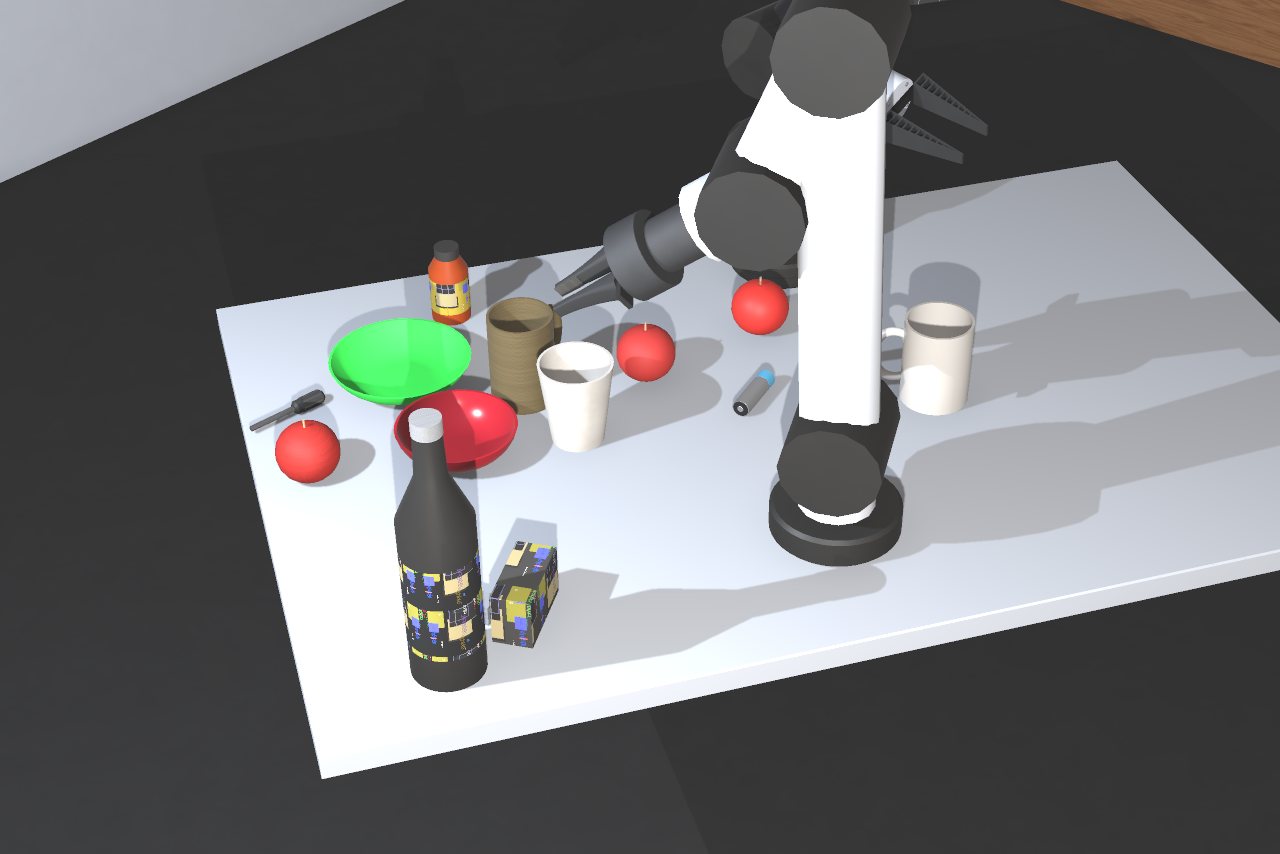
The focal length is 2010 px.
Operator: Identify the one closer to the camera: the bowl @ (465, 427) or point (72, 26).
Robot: bowl @ (465, 427)
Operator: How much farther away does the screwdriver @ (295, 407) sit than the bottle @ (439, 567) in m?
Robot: 0.46
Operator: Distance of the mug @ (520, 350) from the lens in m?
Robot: 2.26
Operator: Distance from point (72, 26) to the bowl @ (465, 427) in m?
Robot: 2.50
